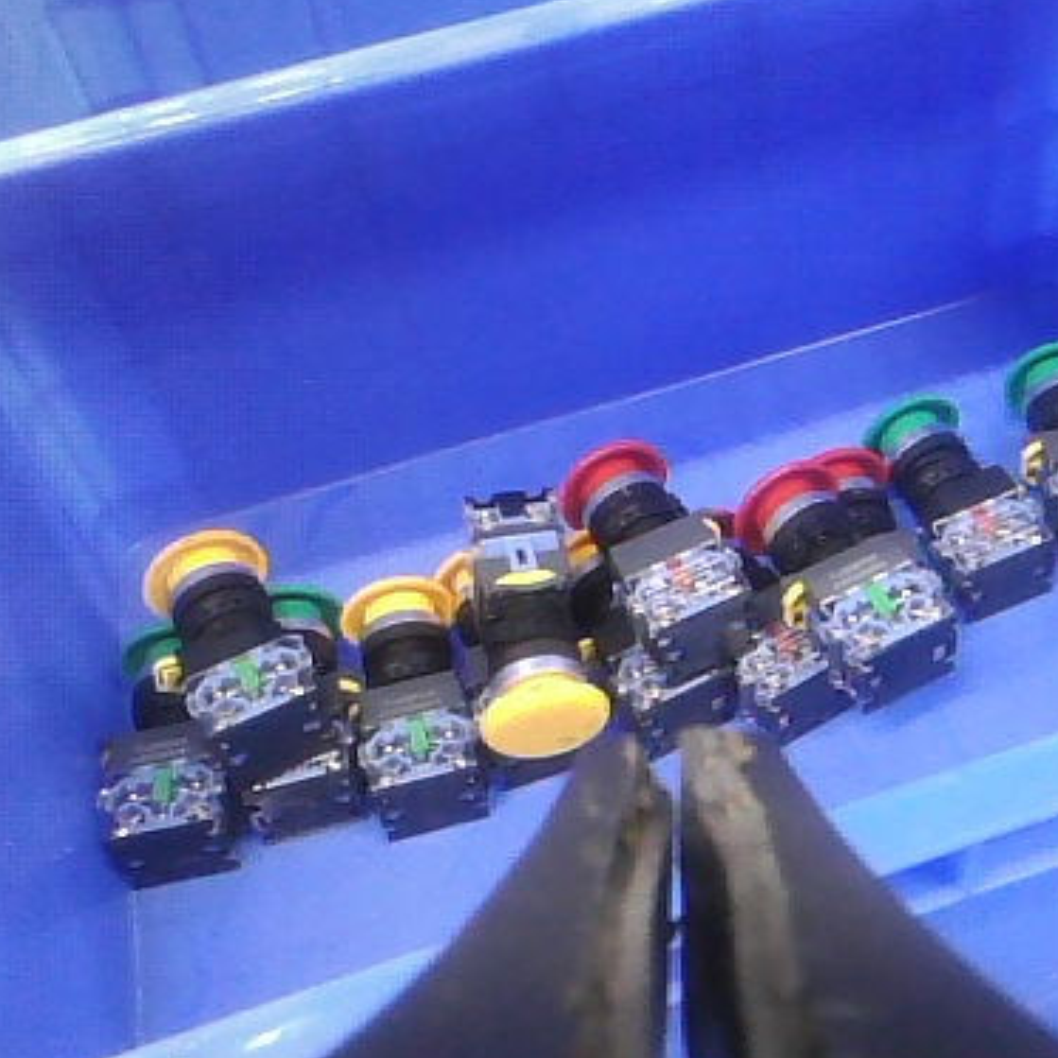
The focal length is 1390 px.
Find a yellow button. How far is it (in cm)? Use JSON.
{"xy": [548, 713], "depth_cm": 40.1}
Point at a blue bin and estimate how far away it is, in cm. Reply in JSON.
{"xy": [719, 205], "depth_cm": 50.8}
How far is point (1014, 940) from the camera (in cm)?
28.7
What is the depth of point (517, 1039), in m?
0.067
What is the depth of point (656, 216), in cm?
50.2
